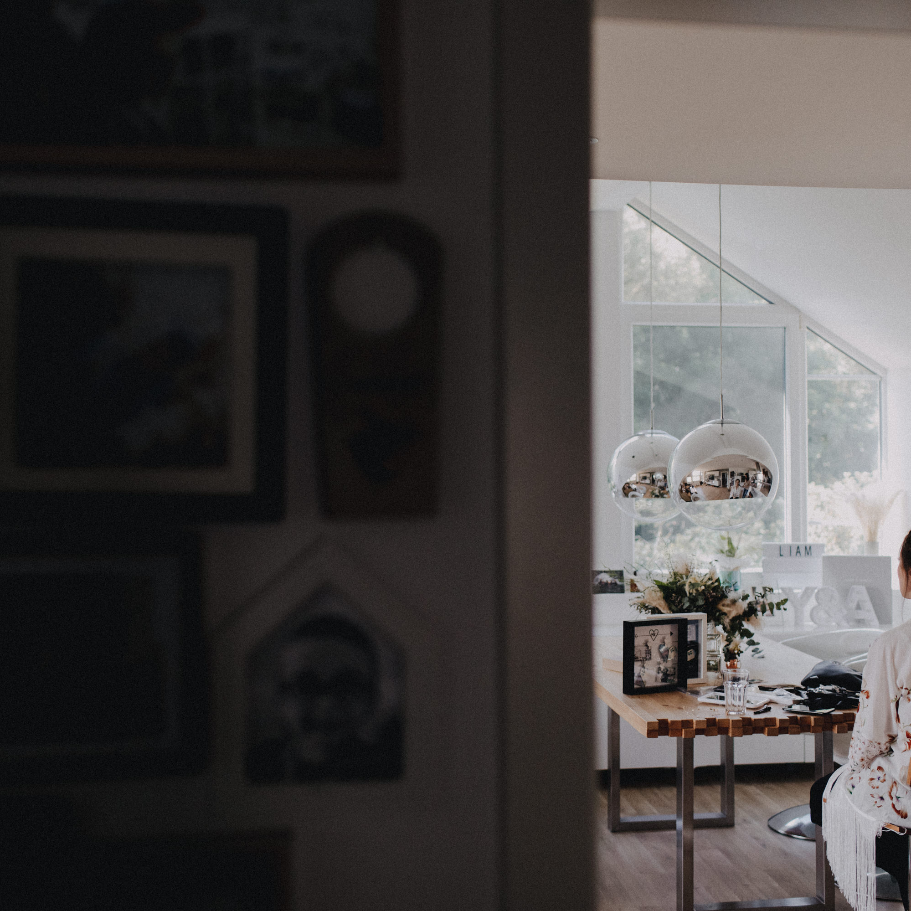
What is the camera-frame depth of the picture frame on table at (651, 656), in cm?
335.0
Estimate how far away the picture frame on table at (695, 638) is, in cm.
346.9
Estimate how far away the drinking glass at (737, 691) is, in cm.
307.8
